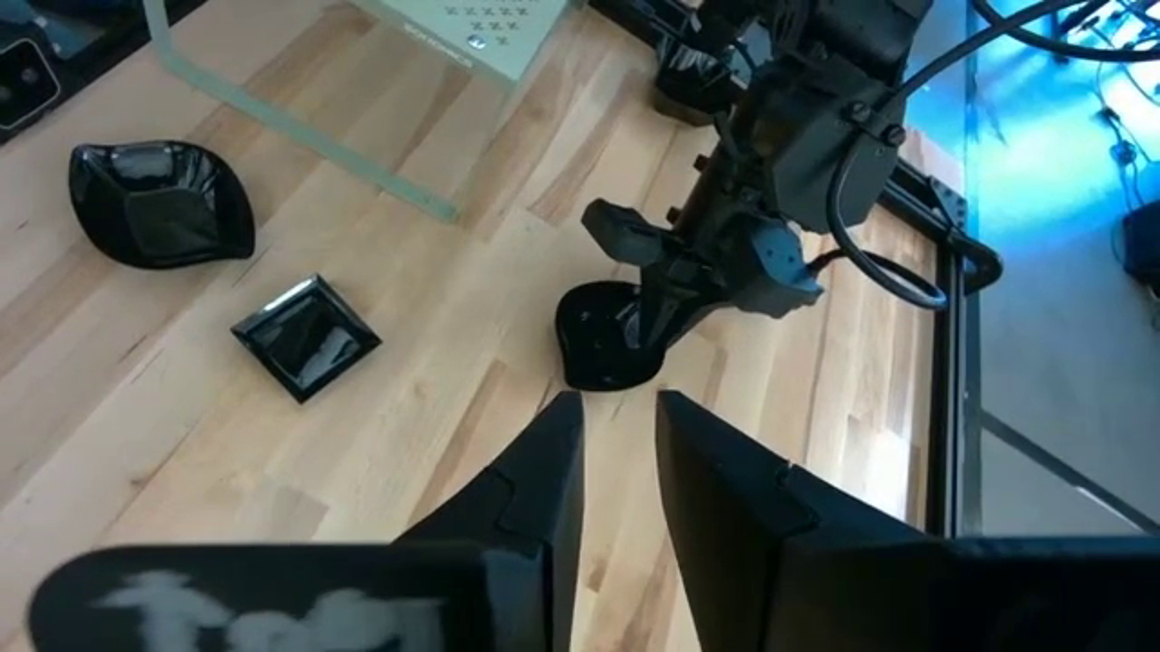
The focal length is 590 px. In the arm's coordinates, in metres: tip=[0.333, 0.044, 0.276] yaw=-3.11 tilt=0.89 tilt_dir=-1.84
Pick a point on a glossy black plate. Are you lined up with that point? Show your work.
Glossy black plate: pixel (158, 196)
Spot straight below the gripper: (426, 562)
Offset right in the image ≈ -0.186 m
Offset up in the image ≈ 0.193 m
Image right, in the arm's axes = (cos(yaw), sin(yaw)) = (cos(-3.11), sin(-3.11)) = (-1.000, -0.032)
Image up, in the arm's axes = (-sin(yaw), cos(yaw)) = (0.032, -1.000)
Move = offset right · image right + offset up · image up = -0.186 · (-1.000, -0.032) + 0.193 · (0.032, -1.000) = (0.192, -0.187) m
Goal = tip + move = (0.333, 0.044) + (0.192, -0.187) = (0.525, -0.143) m
Distance to move = √(0.192² + (-0.187)²) = 0.268 m
Lined up (within 0.02 m)? 0.268 ≥ 0.02, so no
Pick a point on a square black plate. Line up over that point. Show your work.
Square black plate: pixel (309, 337)
Spot straight below the gripper: (426, 562)
Offset right in the image ≈ -0.088 m
Offset up in the image ≈ 0.124 m
Image right, in the arm's axes = (cos(yaw), sin(yaw)) = (cos(-3.11), sin(-3.11)) = (-1.000, -0.032)
Image up, in the arm's axes = (-sin(yaw), cos(yaw)) = (0.032, -1.000)
Move = offset right · image right + offset up · image up = -0.088 · (-1.000, -0.032) + 0.124 · (0.032, -1.000) = (0.092, -0.121) m
Goal = tip + move = (0.333, 0.044) + (0.092, -0.121) = (0.425, -0.077) m
Distance to move = √(0.092² + (-0.121)²) = 0.152 m
Lined up before the move (within 0.02 m)? 0.152 ≥ 0.02, so no
